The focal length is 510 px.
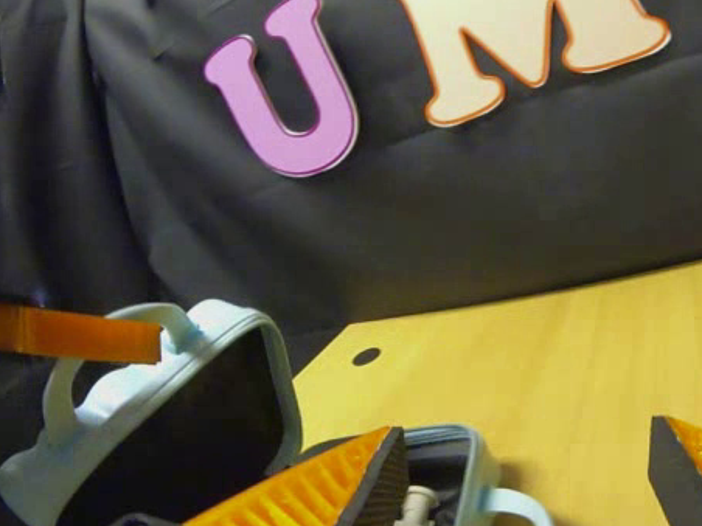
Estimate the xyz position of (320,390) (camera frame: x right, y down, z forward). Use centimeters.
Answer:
(-6.0, 23.6, 80.5)

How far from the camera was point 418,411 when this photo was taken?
0.63 m

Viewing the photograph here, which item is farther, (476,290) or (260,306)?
(260,306)

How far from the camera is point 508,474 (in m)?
0.45

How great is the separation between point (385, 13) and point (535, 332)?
603mm

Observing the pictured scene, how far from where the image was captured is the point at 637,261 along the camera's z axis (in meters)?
0.69

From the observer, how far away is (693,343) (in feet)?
1.56

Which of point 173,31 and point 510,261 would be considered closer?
point 510,261

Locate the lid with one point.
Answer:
(180, 424)

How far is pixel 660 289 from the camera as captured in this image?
62.2 cm

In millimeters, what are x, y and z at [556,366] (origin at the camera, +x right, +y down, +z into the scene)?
(252, 155, 580)

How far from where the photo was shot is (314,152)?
2.760 feet

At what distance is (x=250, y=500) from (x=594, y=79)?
27.69 inches

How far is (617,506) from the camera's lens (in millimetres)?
340

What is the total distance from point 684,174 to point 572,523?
568 mm

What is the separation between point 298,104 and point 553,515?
76.6cm

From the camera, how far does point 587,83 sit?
602 millimetres

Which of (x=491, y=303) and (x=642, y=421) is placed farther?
(x=491, y=303)
